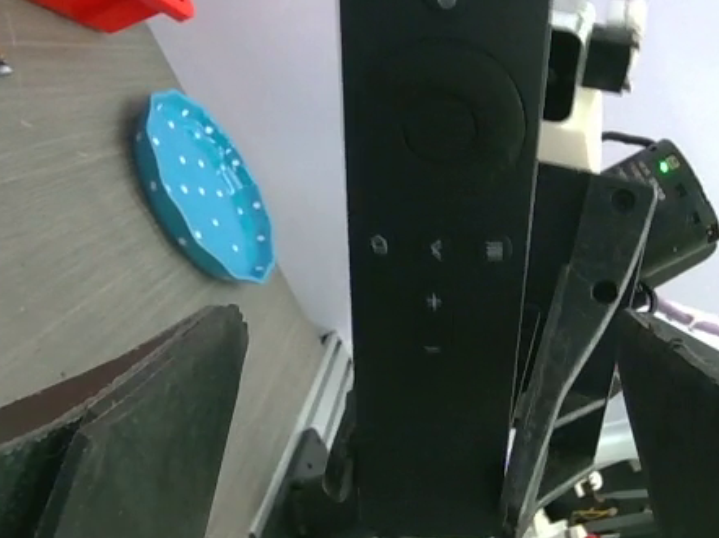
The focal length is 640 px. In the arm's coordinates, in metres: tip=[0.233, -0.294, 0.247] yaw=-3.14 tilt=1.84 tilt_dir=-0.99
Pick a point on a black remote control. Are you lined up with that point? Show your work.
Black remote control: pixel (441, 8)
Going straight down, the gripper lands at: (374, 349)
Offset right in the image ≈ -0.059 m (measured in the arm's xy plane; from this camera angle, the point appears right of the landing spot)
Offset up in the image ≈ -0.022 m (measured in the arm's xy plane; from this camera angle, the point appears above the landing spot)
Image right, in the arm's axes = (cos(yaw), sin(yaw)) = (cos(-3.14), sin(-3.14)) = (-1.000, -0.002)
Image up, in the arm's axes = (-sin(yaw), cos(yaw)) = (0.002, -1.000)
Move = offset right * image right + offset up * image up = -0.059 * (-1.000, -0.002) + (-0.022) * (0.002, -1.000) = (0.059, 0.022) m
New position = tip + move = (0.233, -0.294) + (0.059, 0.022) = (0.292, -0.272) m
Length of the move = sqrt(0.059^2 + 0.022^2) = 0.063 m
Lined up (within 0.02 m)? 0.063 >= 0.02, so no
